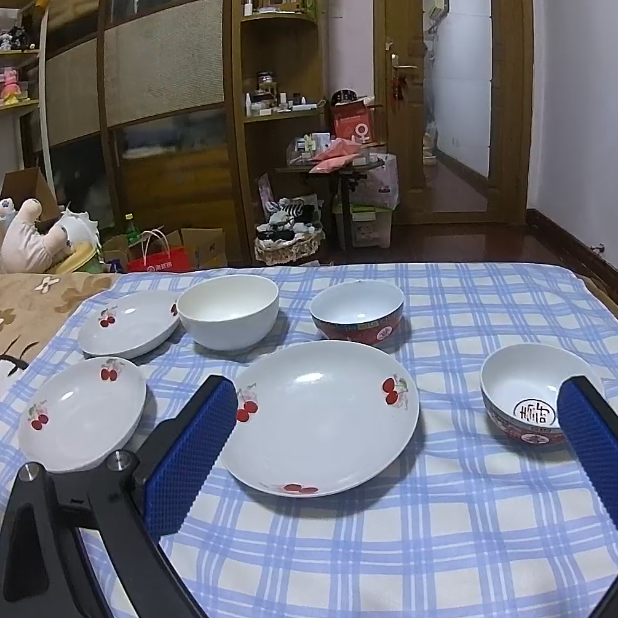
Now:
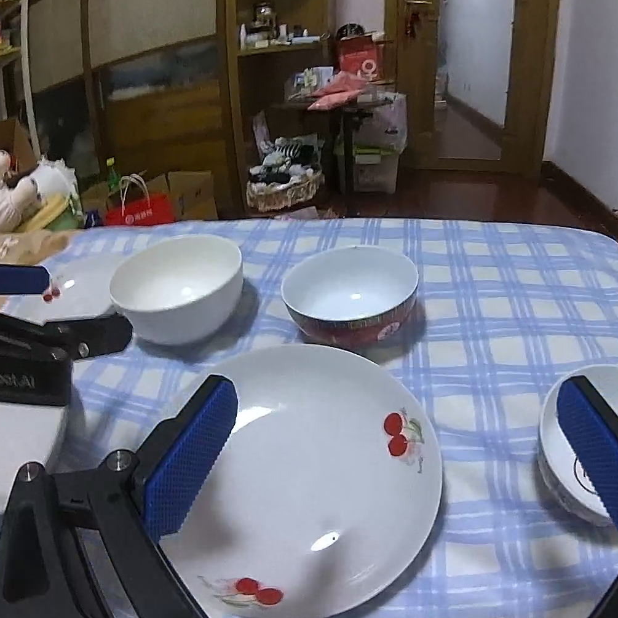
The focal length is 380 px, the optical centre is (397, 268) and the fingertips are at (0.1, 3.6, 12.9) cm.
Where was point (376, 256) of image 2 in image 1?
[375, 285]
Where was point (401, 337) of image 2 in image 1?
[394, 341]
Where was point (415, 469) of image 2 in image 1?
[403, 408]
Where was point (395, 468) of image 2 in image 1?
[389, 411]
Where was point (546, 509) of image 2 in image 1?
[495, 438]
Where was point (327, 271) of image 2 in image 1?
[340, 296]
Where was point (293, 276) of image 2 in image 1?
[316, 300]
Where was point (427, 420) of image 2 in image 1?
[411, 382]
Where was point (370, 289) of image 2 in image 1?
[371, 305]
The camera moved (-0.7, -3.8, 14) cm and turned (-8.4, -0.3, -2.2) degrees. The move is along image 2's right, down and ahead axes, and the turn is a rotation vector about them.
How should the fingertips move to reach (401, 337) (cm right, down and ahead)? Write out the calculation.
In image 1: (394, 341)
Lens distortion: small
With the camera's turn undone = (394, 341) rotated by (8.4, 0.3, 2.2) degrees = (394, 284)
Parallax in y = 284 - 337 = -53 px
Pixels from centre = 284 - 268 = 16 px
Depth = (focal length · move down - pixels from centre · move ahead) / parallax = (380 · (-3.8) - 16 · 14) / (-53) = (-1444 - 224) / (-53) = -1668 / (-53) = 31.5 cm
Right of the camera = (x - centre x) · depth / focal length = (401 - 397) · 31.5 / 380 = 0.3 cm
Down from the camera = (y - centre y) · depth / focal length = (337 - 268) · 31.5 / 380 = 5.7 cm
From the fingertips = (right, down, depth) - fingertips = (0.3, 5.7, 31.5) - (0.1, 3.6, 12.9) = (0.2, 2.1, 18.6) cm
Between the fingers? no
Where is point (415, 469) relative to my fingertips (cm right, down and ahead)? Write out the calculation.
In image 1: (403, 408)
Lens distortion: too large to triangulate
Depth ≈ 19.5 cm
Right of the camera ≈ 1.0 cm
Down from the camera ≈ 11.4 cm
From the fingertips = (right, down, depth) - fingertips = (1.0, 11.4, 19.5) - (0.1, 3.6, 12.9) = (0.9, 7.8, 6.6) cm
Between the fingers? no
